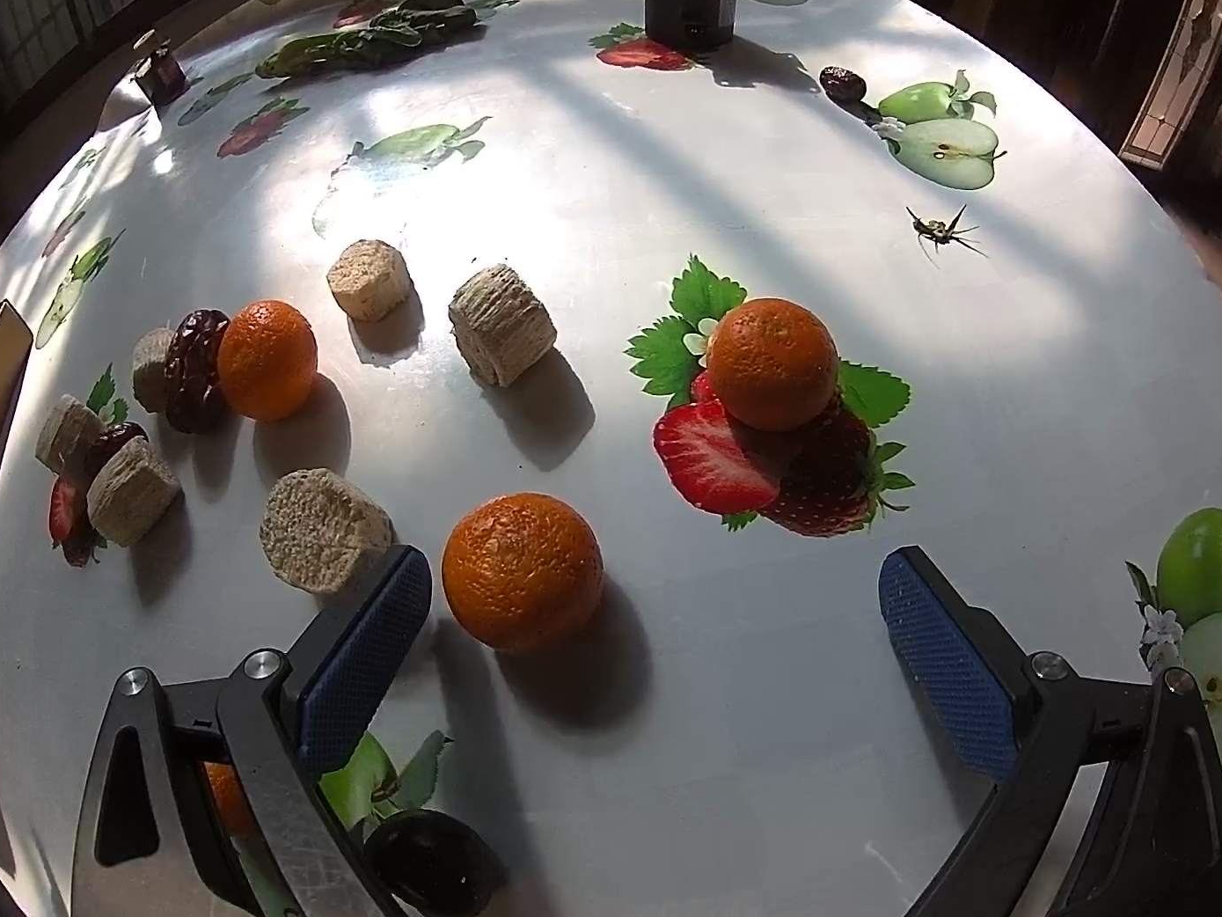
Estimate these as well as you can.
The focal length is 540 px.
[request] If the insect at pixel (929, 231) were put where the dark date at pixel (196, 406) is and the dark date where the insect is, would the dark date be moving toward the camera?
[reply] No
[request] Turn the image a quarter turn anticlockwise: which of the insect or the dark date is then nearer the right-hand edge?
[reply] The dark date
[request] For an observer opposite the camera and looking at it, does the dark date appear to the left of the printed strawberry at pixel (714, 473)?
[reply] No
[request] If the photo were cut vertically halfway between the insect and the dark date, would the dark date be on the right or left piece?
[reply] Left
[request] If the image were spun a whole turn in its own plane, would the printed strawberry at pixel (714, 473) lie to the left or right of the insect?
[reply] Left
